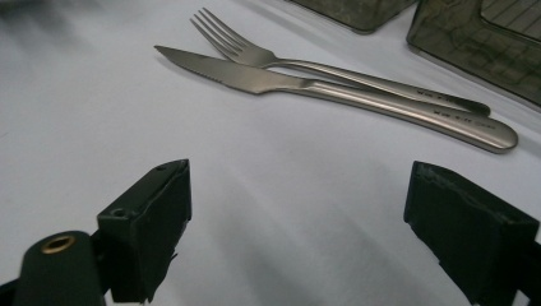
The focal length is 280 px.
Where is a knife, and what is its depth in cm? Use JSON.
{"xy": [477, 130], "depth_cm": 13.7}
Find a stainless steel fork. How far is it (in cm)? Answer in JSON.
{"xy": [235, 47], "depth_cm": 20.5}
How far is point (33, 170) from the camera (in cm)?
15.8
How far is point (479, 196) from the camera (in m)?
0.066
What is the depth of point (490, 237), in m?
0.061
